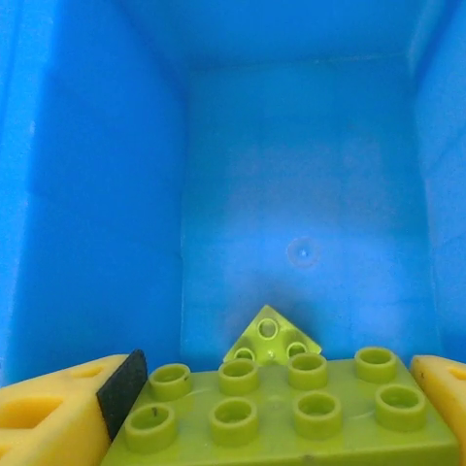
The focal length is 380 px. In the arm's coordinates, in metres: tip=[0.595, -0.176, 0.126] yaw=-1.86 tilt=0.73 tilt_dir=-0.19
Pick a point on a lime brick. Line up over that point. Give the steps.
Lime brick: at (284, 413)
Going straight down, the gripper lands at: (275, 376)
Offset right in the picture ~ 0.003 m
Offset up in the picture ~ -0.004 m
Picture right, in the arm's axes = (cos(yaw), sin(yaw)) = (cos(-1.86), sin(-1.86)) = (-0.285, -0.958)
Picture up, in the arm's axes = (-sin(yaw), cos(yaw)) = (0.958, -0.285)
Move = offset right * picture right + offset up * picture up = 0.003 * (-0.285, -0.958) + (-0.004) * (0.958, -0.285) = (-0.005, -0.002) m
New position = tip + move = (0.595, -0.176) + (-0.005, -0.002) = (0.590, -0.178) m
Length of the move = sqrt((-0.005)**2 + (-0.002)**2) = 0.005 m
Lined up before moving (within 0.02 m)? 0.005 < 0.02, so yes
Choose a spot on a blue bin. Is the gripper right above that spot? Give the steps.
Blue bin: at (101, 194)
Going straight down, the gripper lands at: (275, 376)
Offset right in the picture ~ -0.061 m
Offset up in the picture ~ 0.058 m
Picture right, in the arm's axes = (cos(yaw), sin(yaw)) = (cos(-1.86), sin(-1.86)) = (-0.285, -0.958)
Picture up, in the arm's axes = (-sin(yaw), cos(yaw)) = (0.958, -0.285)
Move = offset right * picture right + offset up * picture up = -0.061 * (-0.285, -0.958) + 0.058 * (0.958, -0.285) = (0.073, 0.042) m
New position = tip + move = (0.595, -0.176) + (0.073, 0.042) = (0.668, -0.134) m
Length of the move = sqrt(0.073**2 + 0.042**2) = 0.084 m
Lined up (within 0.02 m)? 0.084 >= 0.02, so no
